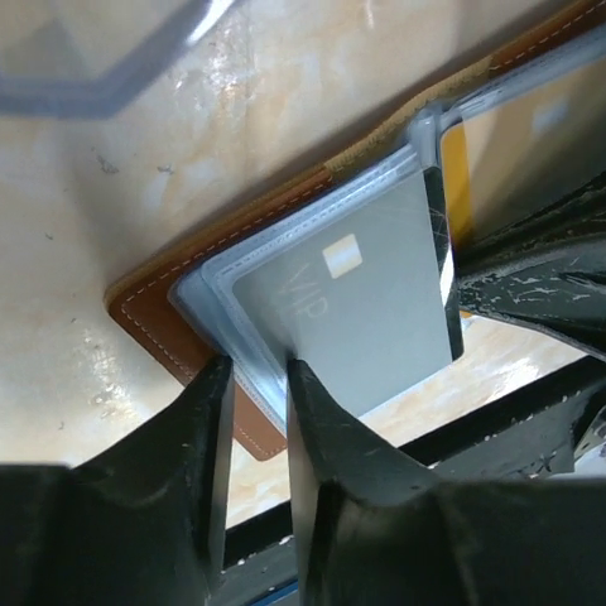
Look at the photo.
Input: Sweeping left in the camera image, does the gripper travel away from or toward the tan-yellow credit card at pixel (564, 116)?
Output: Away from
Input: Swiping the tan-yellow credit card at pixel (564, 116) away from the gripper: left or right, from the camera's view?
Output: Right
